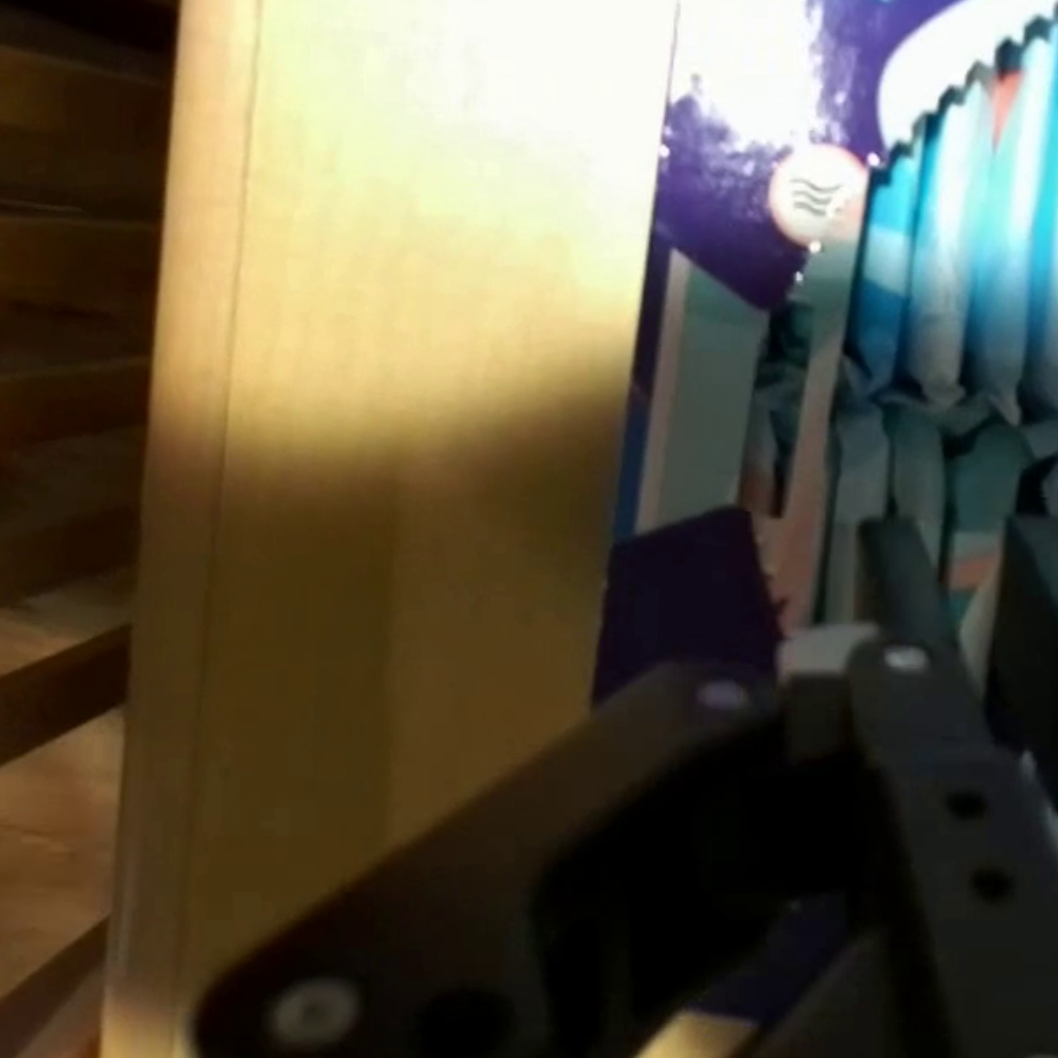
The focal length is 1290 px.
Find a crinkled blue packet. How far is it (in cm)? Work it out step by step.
Pixel: (1005, 214)
Edges: (988, 404), (1025, 39)
Apparent size = sqrt((1025 - 988)^2 + (404 - 39)^2) = 367 px
Physical size: about 5.4 cm
Distance from the camera = focal length * physical size / apparent size = 1290 * 5.4 / 367 = 19.0 cm
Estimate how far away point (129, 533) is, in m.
0.428
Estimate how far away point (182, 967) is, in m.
0.364
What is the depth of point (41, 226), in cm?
37.0
